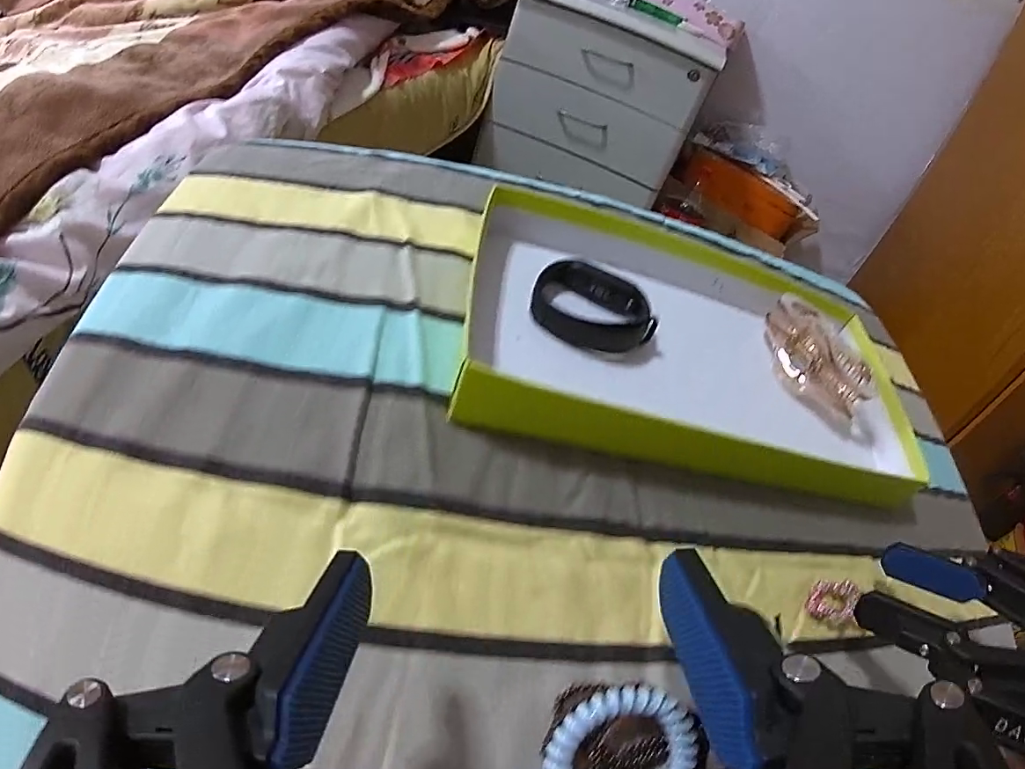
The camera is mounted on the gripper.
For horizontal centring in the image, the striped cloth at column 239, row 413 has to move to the right.
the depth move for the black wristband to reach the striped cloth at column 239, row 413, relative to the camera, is closer
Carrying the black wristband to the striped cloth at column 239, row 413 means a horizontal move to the left in the frame.
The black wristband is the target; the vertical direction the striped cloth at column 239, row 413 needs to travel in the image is up.
